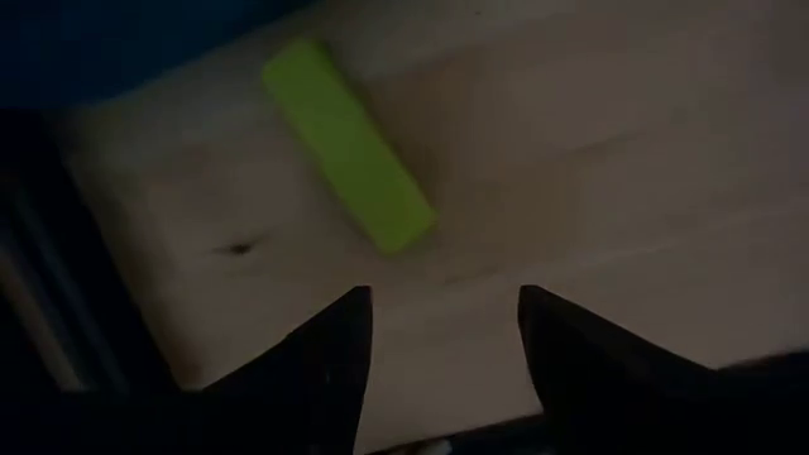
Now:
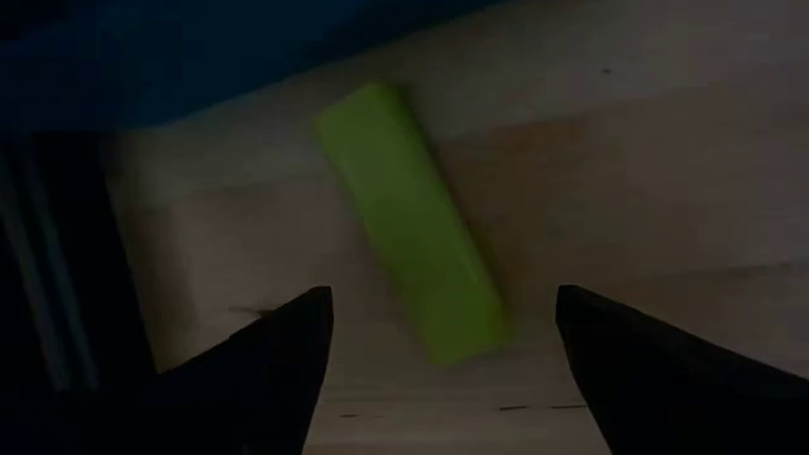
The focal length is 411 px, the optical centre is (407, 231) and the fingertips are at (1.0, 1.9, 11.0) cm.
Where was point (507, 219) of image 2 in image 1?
[423, 133]
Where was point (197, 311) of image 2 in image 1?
[176, 260]
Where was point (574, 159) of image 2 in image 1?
[467, 80]
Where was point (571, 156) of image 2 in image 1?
[465, 77]
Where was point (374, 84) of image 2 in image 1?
[300, 39]
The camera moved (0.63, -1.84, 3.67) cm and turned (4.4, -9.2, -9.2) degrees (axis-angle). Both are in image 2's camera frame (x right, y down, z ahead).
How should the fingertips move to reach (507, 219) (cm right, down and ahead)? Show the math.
In image 1: (423, 133)
Lens distortion: small
Without the rotation = (423, 133) rotated by (-4.4, 9.2, 9.2) degrees = (502, 173)
Disparity in y = 173 - 219 = -46 px
Pixels from centre = 173 - 231 = -58 px
Depth = (focal length × move down - pixels from centre × move ahead) / disparity = (411 × (-1.84) - (-58) × 3.67) / (-46) = (-756.24 - (-212.86)) / (-46) = -543.38 / (-46) = 11.8 cm
Right of the camera = (x - centre x) × depth / focal length = (507 - 407) × 11.8 / 411 = 2.9 cm
Down from the camera = (y - centre y) × depth / focal length = (219 - 231) × 11.8 / 411 = -0.3 cm
From the fingertips = (right, down, depth) - fingertips = (2.9, -0.3, 11.8) - (1.0, 1.9, 11.0) = (1.9, -2.2, 0.8) cm
Between the fingers? no
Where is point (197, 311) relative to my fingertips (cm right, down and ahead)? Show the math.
In image 1: (176, 260)
Lens distortion: small
Without the rotation = (176, 260) rotated by (-4.4, 9.2, 9.2) degrees = (251, 259)
Disparity in x = 251 - 197 = 54 px
Pixels from centre = 251 - 407 = -156 px
Depth = (focal length × move right - pixels from centre × move ahead) / disparity = (411 × 0.63 - (-156) × 3.67) / 54 = (258.93 - (-572.52)) / 54 = 831.45 / 54 = 15.4 cm
Right of the camera = (x - centre x) × depth / focal length = (197 - 407) × 15.4 / 411 = -7.9 cm
Down from the camera = (y - centre y) × depth / focal length = (311 - 231) × 15.4 / 411 = 3.0 cm
From the fingertips = (right, down, depth) - fingertips = (-7.9, 3.0, 15.4) - (1.0, 1.9, 11.0) = (-8.9, 1.1, 4.4) cm
Between the fingers? no
